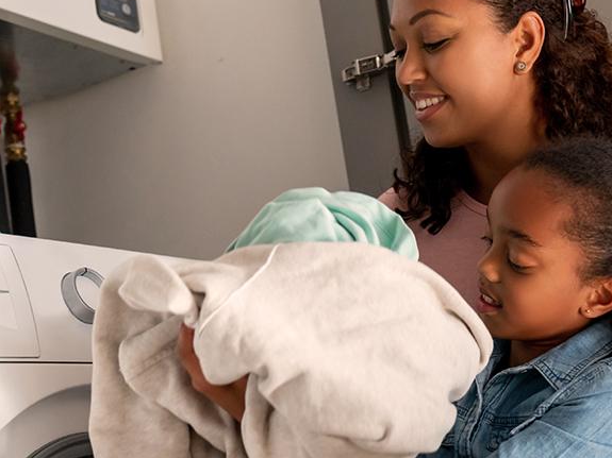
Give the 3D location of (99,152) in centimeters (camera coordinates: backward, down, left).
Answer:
(-229, -15, 40)

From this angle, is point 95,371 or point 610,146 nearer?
point 95,371

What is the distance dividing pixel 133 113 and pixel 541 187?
122 centimetres

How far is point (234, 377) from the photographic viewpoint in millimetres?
860

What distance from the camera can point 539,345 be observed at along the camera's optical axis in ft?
4.09

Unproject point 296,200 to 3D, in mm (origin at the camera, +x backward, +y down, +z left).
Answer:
(-974, -24, 8)

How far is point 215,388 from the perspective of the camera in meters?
0.92

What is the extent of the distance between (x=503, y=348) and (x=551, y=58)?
17.2 inches

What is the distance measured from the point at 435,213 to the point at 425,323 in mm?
725

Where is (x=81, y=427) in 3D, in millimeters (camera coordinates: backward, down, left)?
(-1203, 203, 229)

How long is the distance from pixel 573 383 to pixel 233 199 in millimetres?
1071

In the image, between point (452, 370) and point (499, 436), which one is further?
point (499, 436)

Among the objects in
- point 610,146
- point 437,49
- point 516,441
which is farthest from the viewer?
point 437,49

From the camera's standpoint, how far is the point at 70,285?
1.28m

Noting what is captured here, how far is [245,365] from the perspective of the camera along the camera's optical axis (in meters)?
0.84

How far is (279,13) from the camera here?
210cm

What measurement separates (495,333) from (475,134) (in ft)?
1.31

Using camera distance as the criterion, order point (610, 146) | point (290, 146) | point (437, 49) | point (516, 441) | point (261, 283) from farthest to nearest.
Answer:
point (290, 146)
point (437, 49)
point (610, 146)
point (516, 441)
point (261, 283)

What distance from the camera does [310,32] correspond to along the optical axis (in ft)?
6.75

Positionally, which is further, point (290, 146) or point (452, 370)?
point (290, 146)

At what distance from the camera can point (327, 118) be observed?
2024mm

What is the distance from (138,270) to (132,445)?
0.18 metres

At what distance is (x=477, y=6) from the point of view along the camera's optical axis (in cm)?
149
